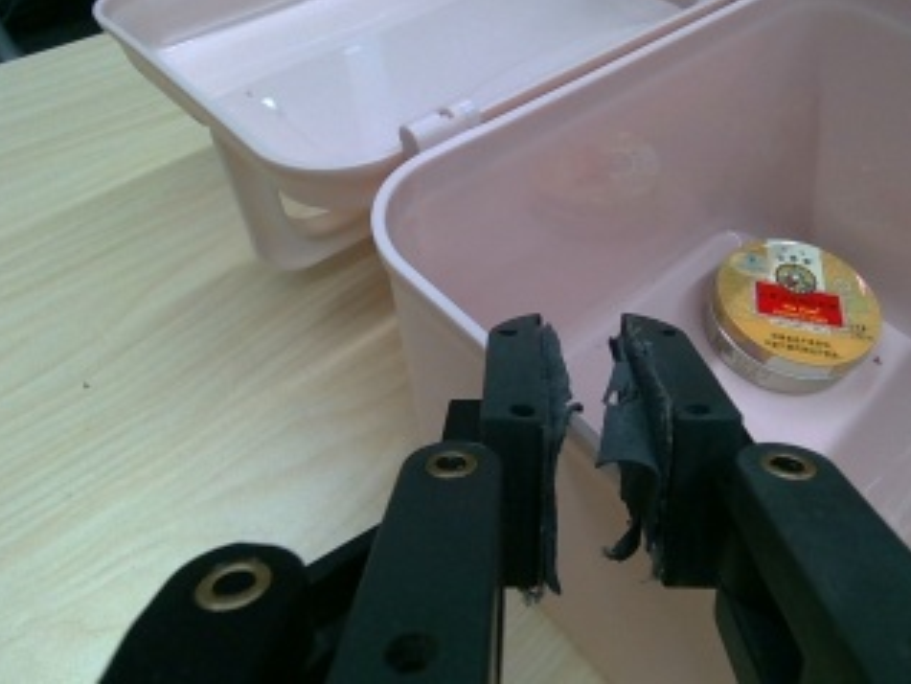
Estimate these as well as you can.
Question: Tell me whether the lid located at (343, 79) needs to go down or up in the image to reach the round tin located at (794, 308).
Answer: Down

Question: Does the box located at (857, 125) have to shift right or left so it's in the horizontal middle of the photo?
Answer: Left

Question: In the picture, would the lid located at (343, 79) be moved right or left to get to the round tin located at (794, 308)?
Answer: Right

Question: Up or down in the image: which way must the box located at (857, 125) move to reach the round tin located at (794, 308)?
Answer: Down

Question: Hey, can you tell me if the round tin located at (794, 308) is wider than 2.8 centimetres?
Answer: Yes

